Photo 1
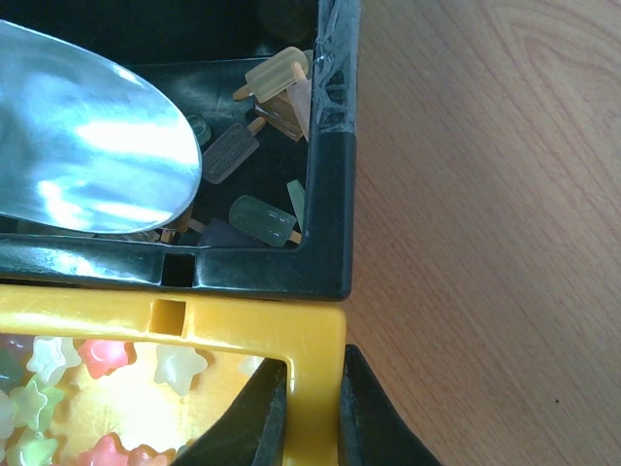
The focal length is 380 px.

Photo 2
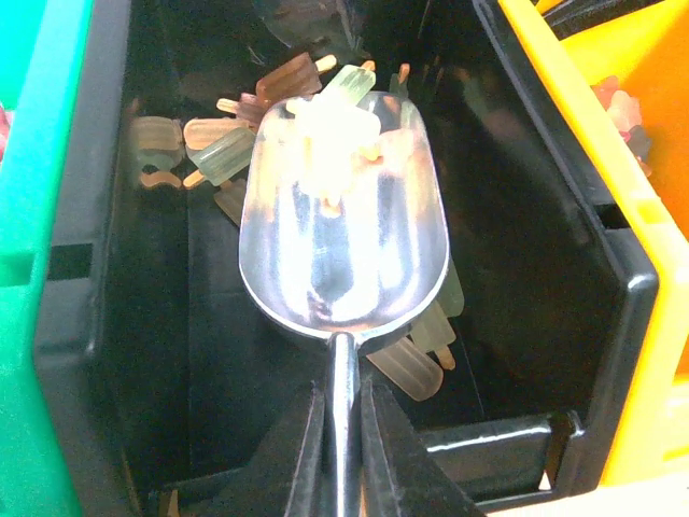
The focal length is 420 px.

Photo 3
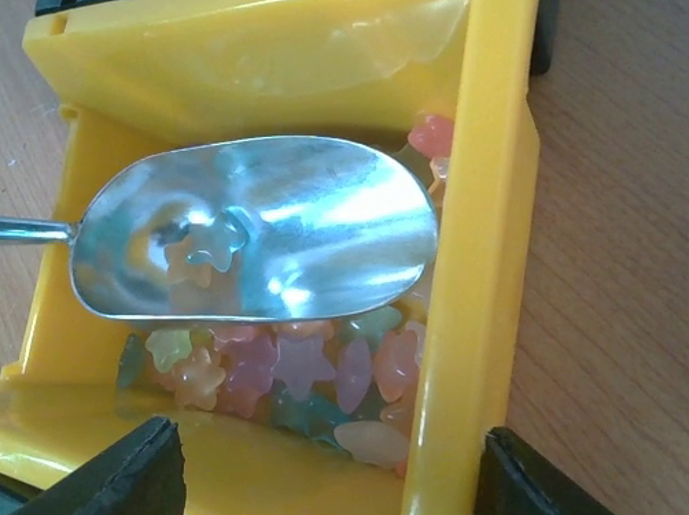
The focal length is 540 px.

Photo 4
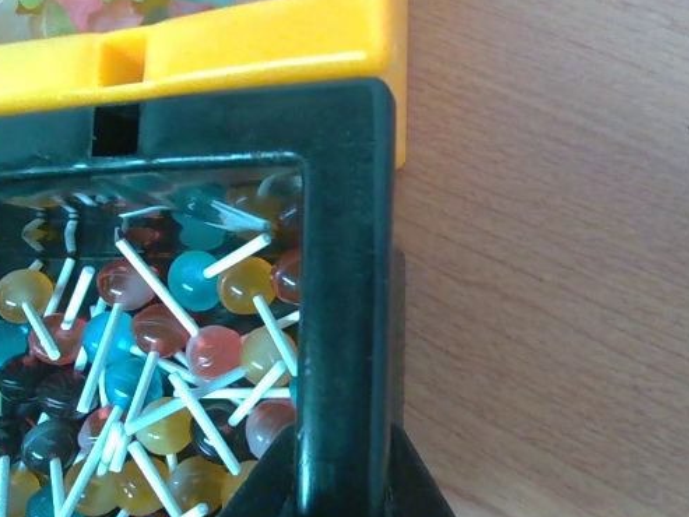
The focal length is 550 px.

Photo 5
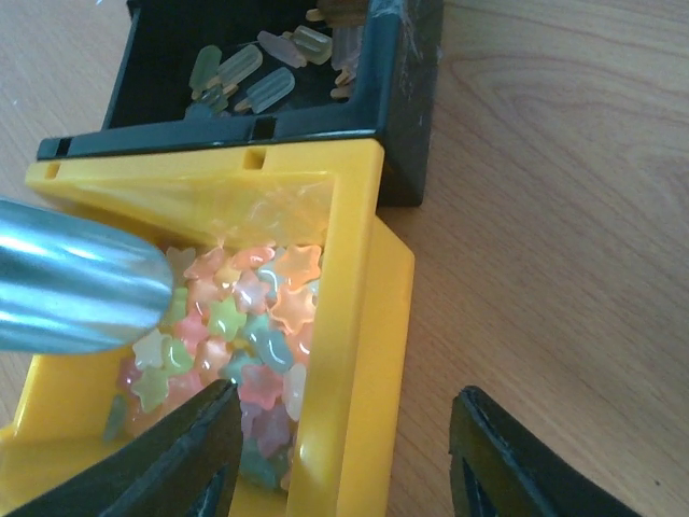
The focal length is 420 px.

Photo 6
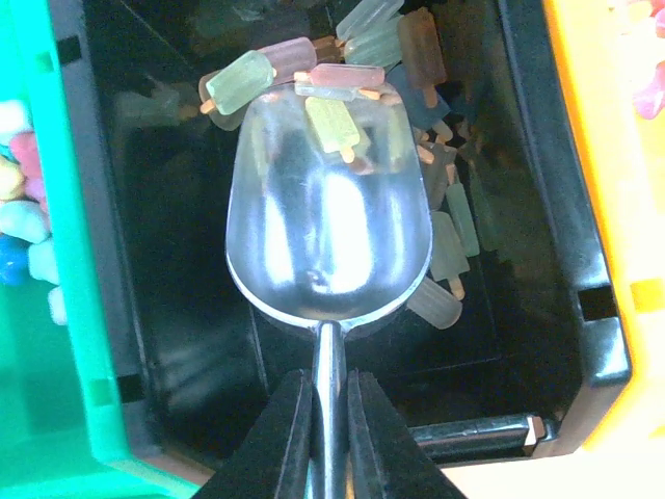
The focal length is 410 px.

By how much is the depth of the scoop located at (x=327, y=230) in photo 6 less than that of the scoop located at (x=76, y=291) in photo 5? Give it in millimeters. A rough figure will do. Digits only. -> 39
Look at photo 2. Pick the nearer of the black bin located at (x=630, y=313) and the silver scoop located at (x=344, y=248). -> black bin
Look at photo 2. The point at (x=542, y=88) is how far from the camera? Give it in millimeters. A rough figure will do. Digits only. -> 118
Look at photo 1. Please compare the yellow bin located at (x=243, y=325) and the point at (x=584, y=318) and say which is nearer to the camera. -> yellow bin located at (x=243, y=325)
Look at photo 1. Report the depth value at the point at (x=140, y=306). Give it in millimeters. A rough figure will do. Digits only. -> 78
